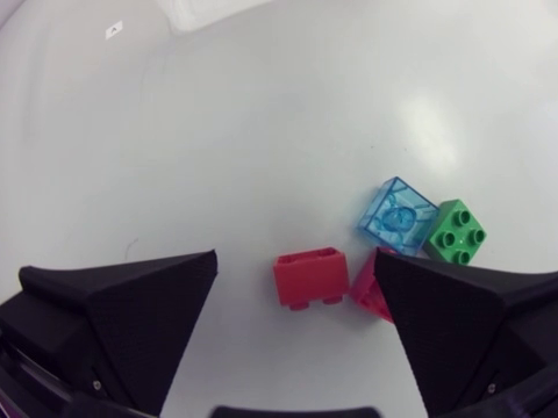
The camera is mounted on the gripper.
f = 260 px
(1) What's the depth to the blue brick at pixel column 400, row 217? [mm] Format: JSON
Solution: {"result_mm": 121}
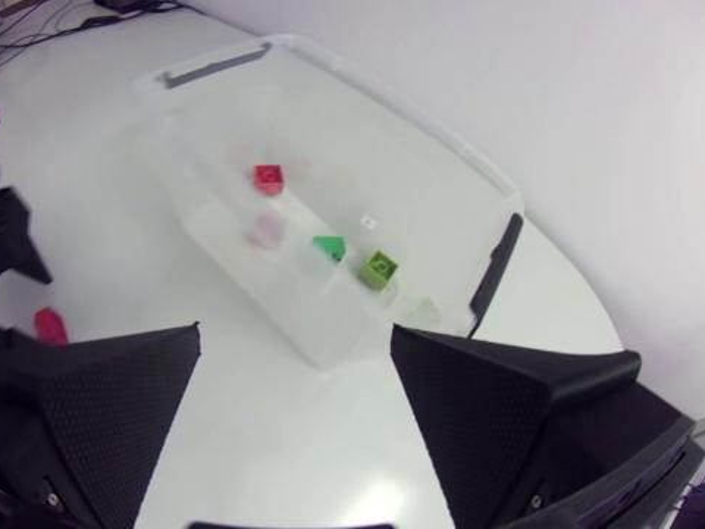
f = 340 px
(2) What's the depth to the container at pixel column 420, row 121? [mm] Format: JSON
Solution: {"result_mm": 266}
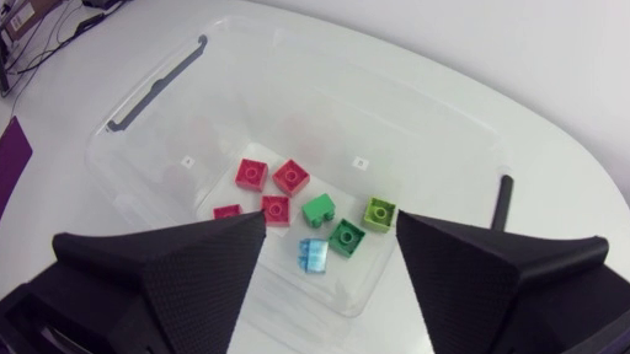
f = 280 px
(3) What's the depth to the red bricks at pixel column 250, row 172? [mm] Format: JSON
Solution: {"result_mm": 332}
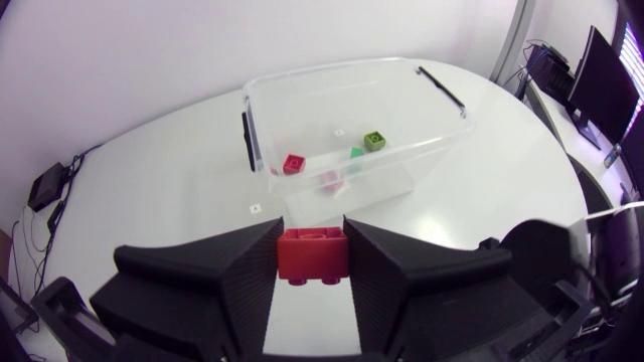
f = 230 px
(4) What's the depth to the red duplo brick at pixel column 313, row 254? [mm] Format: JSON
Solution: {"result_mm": 94}
